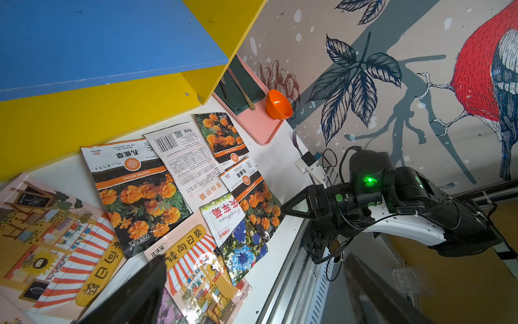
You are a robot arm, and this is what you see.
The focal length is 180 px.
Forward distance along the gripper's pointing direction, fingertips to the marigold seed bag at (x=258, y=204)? Around 0.288 m
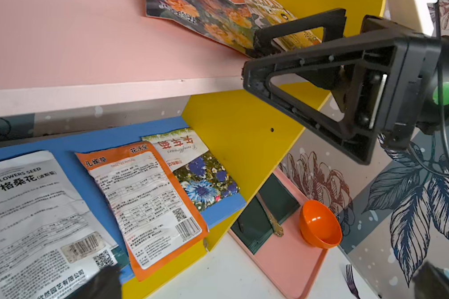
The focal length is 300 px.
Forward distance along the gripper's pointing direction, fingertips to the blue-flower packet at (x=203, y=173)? Around 0.326 m
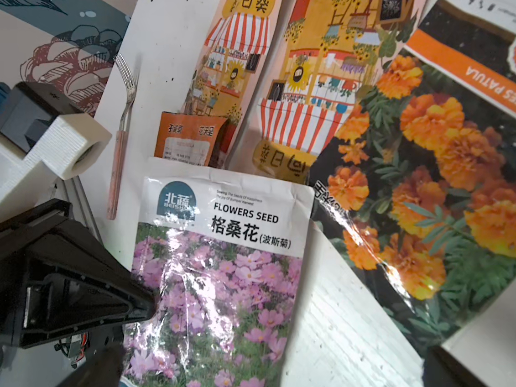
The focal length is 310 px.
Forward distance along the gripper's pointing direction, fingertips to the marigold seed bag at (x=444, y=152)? Around 0.083 m
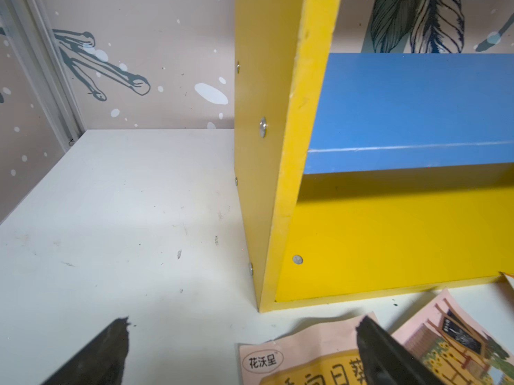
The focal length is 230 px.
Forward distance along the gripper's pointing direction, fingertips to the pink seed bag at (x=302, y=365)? Around 0.032 m
